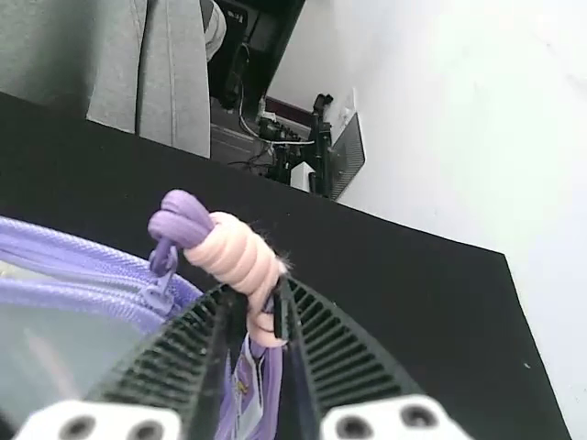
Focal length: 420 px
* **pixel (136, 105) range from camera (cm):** 61
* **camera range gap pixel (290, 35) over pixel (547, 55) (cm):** 108
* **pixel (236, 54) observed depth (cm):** 174
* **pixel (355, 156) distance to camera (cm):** 139
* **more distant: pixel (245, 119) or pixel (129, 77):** pixel (245, 119)
